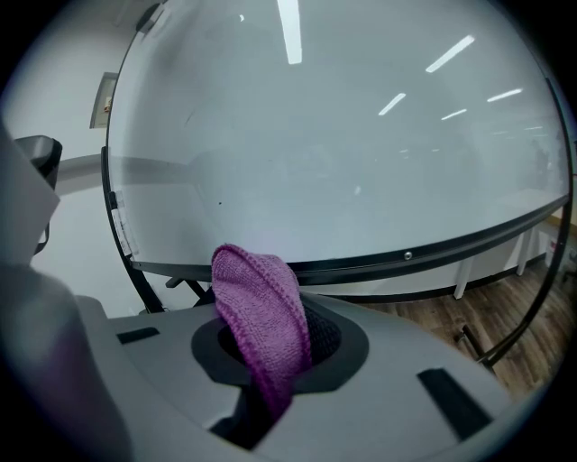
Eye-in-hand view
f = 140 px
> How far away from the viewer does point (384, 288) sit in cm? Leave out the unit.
76.4
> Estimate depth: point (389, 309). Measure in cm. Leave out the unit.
71.6
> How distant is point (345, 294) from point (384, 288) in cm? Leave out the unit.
27.9
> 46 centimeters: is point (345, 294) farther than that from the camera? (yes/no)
Yes.
